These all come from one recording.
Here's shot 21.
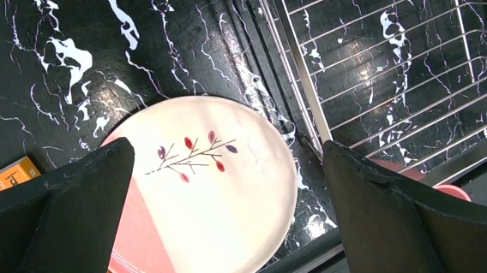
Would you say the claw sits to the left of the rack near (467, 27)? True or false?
True
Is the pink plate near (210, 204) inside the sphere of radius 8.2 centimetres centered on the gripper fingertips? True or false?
False
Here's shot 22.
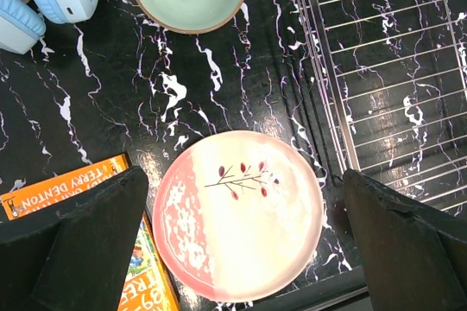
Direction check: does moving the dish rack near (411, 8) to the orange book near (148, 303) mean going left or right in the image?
Left
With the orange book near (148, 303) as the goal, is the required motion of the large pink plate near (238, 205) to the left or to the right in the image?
Left
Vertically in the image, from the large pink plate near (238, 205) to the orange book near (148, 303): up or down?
Down
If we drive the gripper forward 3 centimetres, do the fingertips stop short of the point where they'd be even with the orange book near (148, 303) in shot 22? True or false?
False
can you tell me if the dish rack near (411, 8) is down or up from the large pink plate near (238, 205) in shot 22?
Up
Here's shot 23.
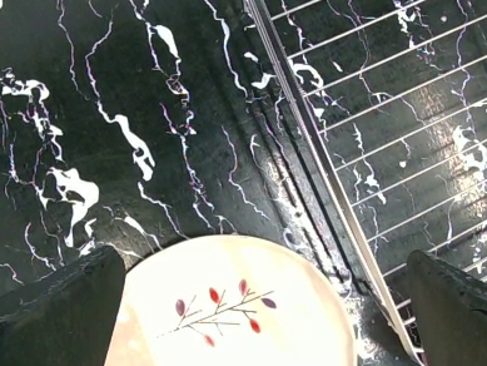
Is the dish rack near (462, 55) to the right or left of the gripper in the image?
Right
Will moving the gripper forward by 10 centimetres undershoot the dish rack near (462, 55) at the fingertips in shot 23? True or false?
True
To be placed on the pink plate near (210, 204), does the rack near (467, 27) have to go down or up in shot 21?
Down
